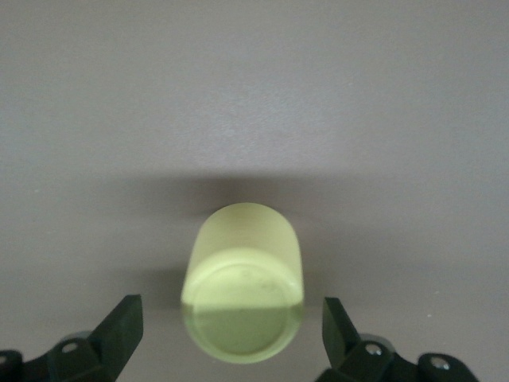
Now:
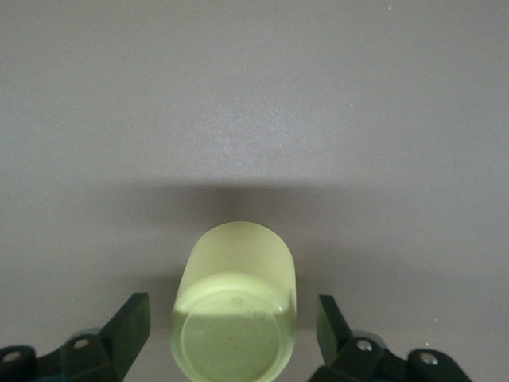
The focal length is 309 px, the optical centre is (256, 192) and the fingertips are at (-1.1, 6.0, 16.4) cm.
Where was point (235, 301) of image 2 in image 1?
[244, 274]
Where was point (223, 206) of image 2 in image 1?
[227, 189]
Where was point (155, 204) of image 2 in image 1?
[160, 188]
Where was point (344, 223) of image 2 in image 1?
[346, 200]
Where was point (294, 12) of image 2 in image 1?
out of view
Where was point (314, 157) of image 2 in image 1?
[315, 137]
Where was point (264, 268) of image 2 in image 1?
[271, 243]
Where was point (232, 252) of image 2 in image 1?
[239, 230]
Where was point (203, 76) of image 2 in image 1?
[202, 60]
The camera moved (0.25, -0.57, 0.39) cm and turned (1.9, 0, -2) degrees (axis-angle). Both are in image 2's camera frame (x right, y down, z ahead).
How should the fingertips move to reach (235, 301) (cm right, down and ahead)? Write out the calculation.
In image 1: (244, 274)
Lens distortion: small
With the camera's turn undone = (244, 274) rotated by (-1.9, 0, 2) degrees = (241, 285)
Shift in y = 285 − 301 = -16 px
Pixels from centre = 285 − 192 = 93 px
Depth = (focal length × move down − pixels from centre × move ahead) / shift = (309 × (-0.57) − 93 × 0.39) / (-16) = (-176.13 − 36.27) / (-16) = -212.4 / (-16) = 13.3 cm
Right of the camera = (x − centre x) × depth / focal length = (235 − 256) × 13.3 / 309 = -0.9 cm
Down from the camera = (y − centre y) × depth / focal length = (301 − 192) × 13.3 / 309 = 4.7 cm
From the fingertips = (right, down, depth) − fingertips = (-0.9, 4.7, 13.3) − (-1.1, 6.0, 16.4) = (0.2, -1.3, -3.1) cm
Between the fingers? maybe
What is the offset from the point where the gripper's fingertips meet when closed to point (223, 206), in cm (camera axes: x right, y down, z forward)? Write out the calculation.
In image 1: (227, 189)
Lens distortion: small
With the camera's turn undone = (227, 189) rotated by (-1.9, 0, 2) degrees = (227, 198)
Shift in y = 198 − 206 = -8 px, too small to triangulate
Depth ≈ 21.1 cm
Right of the camera = (x − centre x) × depth / focal length = (223 − 256) × 21.1 / 309 = -2.3 cm
Down from the camera = (y − centre y) × depth / focal length = (206 − 192) × 21.1 / 309 = 1.0 cm
From the fingertips = (right, down, depth) − fingertips = (-2.3, 1.0, 21.1) − (-1.1, 6.0, 16.4) = (-1.2, -5.0, 4.7) cm
Between the fingers? no
